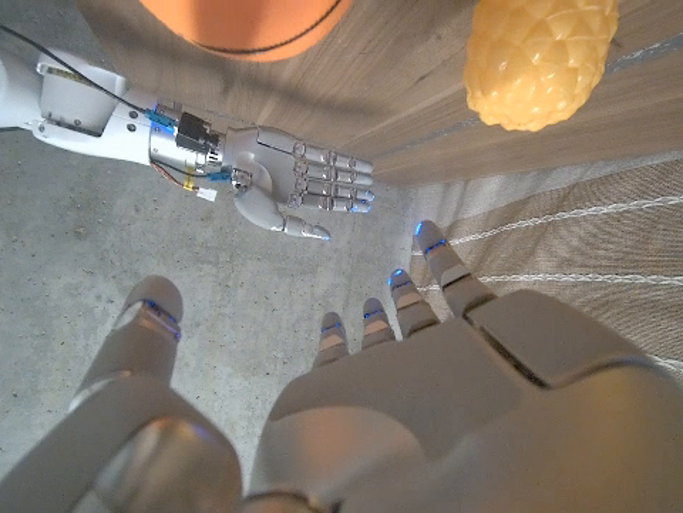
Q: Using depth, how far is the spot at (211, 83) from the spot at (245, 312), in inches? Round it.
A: ~20 in
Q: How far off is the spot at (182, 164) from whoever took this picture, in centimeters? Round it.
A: Around 40 cm.
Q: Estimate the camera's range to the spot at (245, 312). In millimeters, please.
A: It's about 817 mm away.
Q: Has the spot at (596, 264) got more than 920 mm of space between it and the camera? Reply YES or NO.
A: NO
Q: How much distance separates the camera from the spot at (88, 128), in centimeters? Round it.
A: Close to 36 cm.
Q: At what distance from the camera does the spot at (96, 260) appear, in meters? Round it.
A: Its depth is about 0.69 m.
